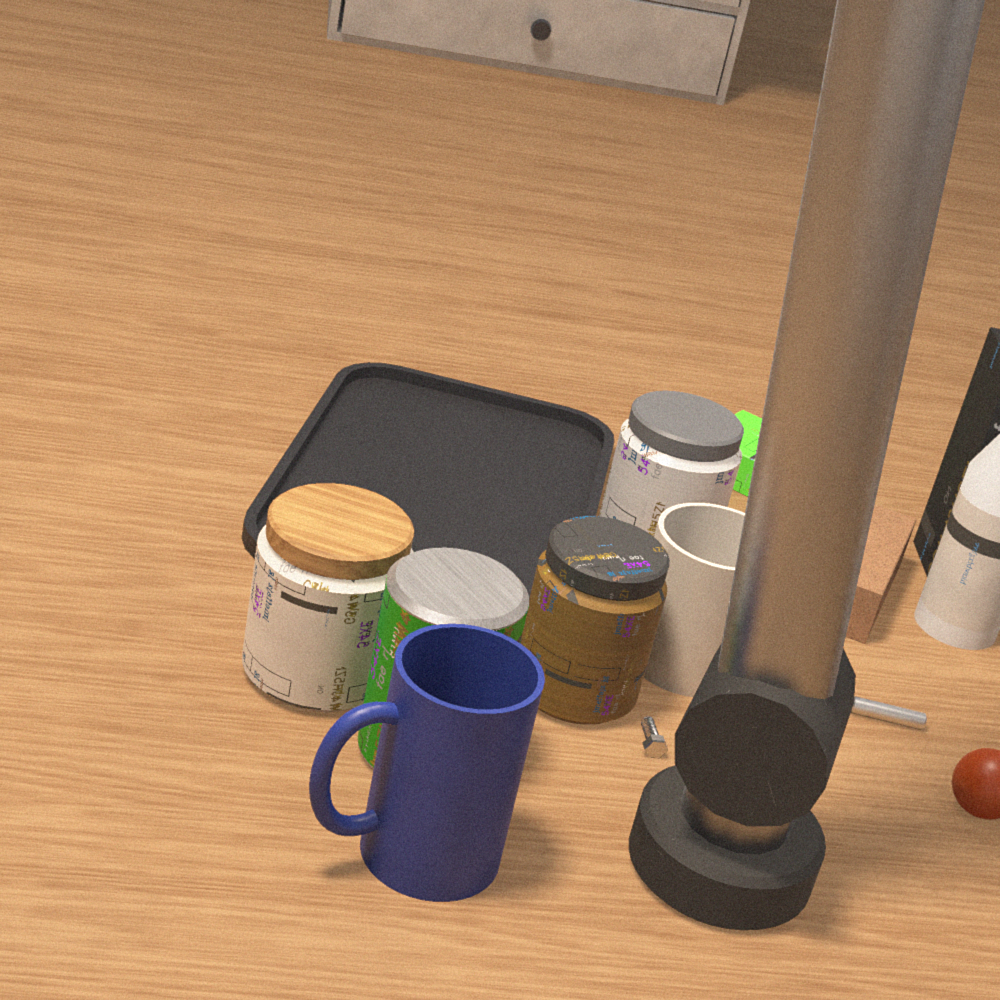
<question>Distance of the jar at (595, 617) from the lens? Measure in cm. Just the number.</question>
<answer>90.1</answer>
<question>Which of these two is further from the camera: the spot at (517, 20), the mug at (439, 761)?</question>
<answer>spot at (517, 20)</answer>
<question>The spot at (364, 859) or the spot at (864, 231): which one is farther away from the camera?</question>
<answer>spot at (364, 859)</answer>
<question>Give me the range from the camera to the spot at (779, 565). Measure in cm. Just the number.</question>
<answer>74.3</answer>
